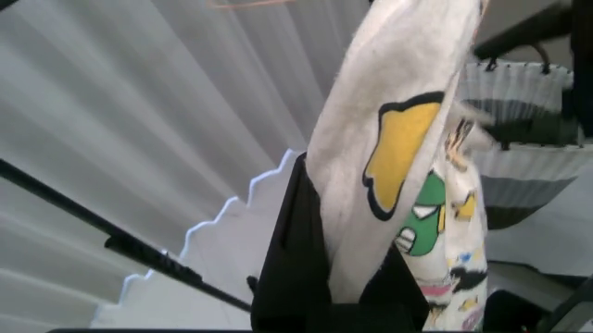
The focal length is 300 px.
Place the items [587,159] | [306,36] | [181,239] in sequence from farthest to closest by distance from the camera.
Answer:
[181,239]
[306,36]
[587,159]

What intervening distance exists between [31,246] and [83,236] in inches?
6.61

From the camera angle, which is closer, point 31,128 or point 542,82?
point 542,82

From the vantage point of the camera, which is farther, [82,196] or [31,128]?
[82,196]

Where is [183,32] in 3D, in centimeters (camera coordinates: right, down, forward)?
(-37.8, -45.6, 102.1)

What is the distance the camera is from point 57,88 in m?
0.925

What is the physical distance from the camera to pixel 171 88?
1.110 m

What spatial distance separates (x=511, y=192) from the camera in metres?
0.827

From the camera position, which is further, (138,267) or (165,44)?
(138,267)

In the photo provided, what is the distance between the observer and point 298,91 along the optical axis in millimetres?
1376

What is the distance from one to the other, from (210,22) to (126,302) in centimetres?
131.0

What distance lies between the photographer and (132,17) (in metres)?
0.931

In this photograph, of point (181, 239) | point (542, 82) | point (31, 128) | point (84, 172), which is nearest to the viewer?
point (542, 82)

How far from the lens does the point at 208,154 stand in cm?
132.7

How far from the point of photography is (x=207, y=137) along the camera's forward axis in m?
1.293

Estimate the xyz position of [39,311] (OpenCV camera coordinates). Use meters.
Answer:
(-1.078, 0.615, 1.254)

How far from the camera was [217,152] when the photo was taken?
4.431ft

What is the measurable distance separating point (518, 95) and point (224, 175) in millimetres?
1161

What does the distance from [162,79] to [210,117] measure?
9.64 inches

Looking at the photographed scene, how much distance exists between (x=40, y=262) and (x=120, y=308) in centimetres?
41.2

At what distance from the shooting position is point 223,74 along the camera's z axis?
46.04 inches

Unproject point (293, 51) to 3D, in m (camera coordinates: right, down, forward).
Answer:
(-0.007, -0.479, 1.251)

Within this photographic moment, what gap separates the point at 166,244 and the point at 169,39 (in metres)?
0.915
